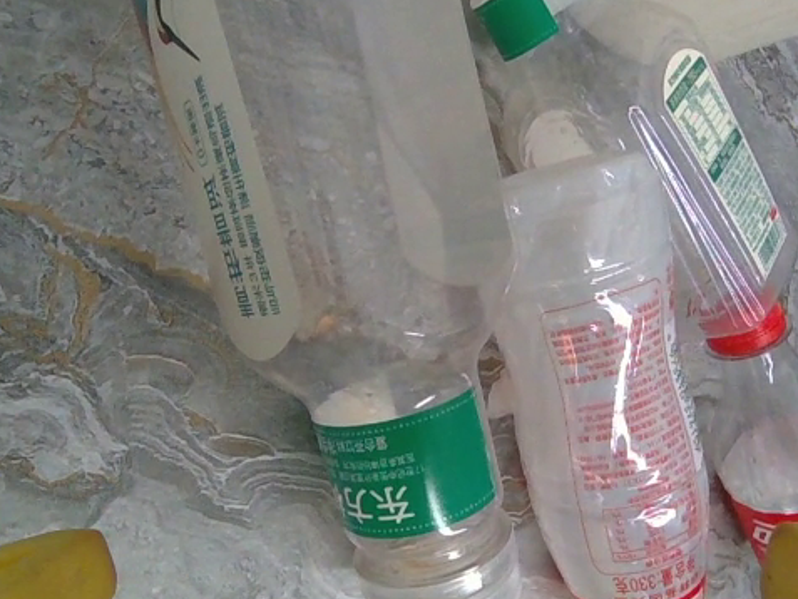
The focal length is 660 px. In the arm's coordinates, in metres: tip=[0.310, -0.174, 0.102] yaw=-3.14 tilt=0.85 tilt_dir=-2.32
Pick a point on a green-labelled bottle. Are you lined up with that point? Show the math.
Green-labelled bottle: pixel (400, 486)
Going straight down, the gripper lands at: (218, 495)
Offset right in the picture ≈ 0.024 m
Offset up in the picture ≈ 0.005 m
Picture right, in the arm's axes = (cos(yaw), sin(yaw)) = (cos(-3.14), sin(-3.14)) = (-1.000, -0.002)
Picture up, in the arm's axes = (-sin(yaw), cos(yaw)) = (0.002, -1.000)
Move = offset right * picture right + offset up * picture up = 0.024 * (-1.000, -0.002) + 0.005 * (0.002, -1.000) = (-0.024, -0.005) m
New position = tip + move = (0.310, -0.174) + (-0.024, -0.005) = (0.286, -0.179) m
Length of the move = sqrt((-0.024)^2 + (-0.005)^2) = 0.025 m
Lined up (within 0.02 m)? 0.025 >= 0.02, so no
